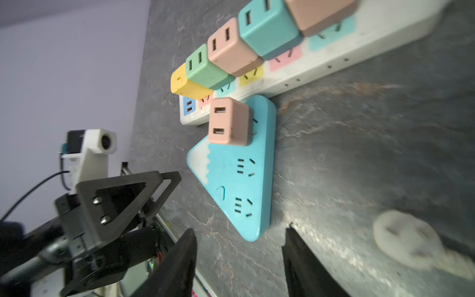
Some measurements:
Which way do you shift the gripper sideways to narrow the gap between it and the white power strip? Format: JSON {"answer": "right"}
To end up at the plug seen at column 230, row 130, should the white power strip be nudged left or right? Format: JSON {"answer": "left"}
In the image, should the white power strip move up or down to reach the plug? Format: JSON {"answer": "down"}
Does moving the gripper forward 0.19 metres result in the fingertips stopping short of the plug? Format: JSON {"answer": false}
